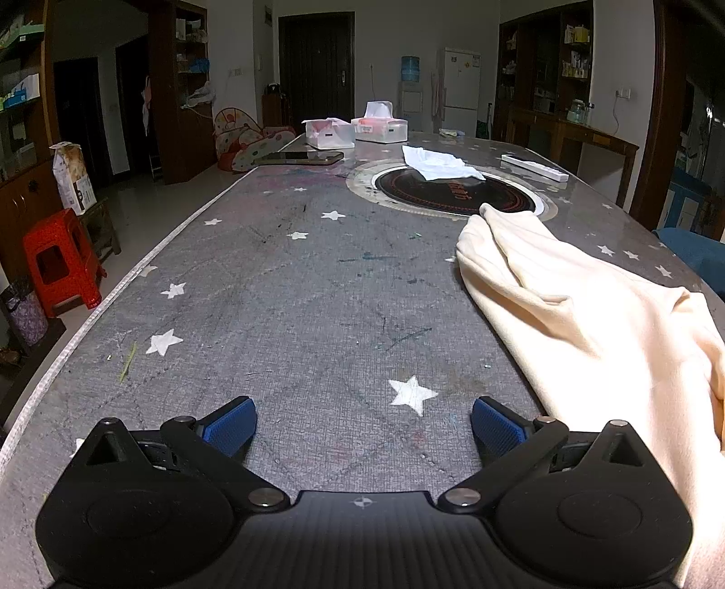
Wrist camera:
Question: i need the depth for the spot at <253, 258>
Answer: The spot at <253, 258> sits about 27.7 cm away.

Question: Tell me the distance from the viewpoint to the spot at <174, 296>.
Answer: It's about 23.4 cm away.

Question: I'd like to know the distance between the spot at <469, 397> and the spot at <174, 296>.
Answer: ~22.3 cm

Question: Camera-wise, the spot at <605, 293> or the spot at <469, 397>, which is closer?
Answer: The spot at <469, 397>, I think.

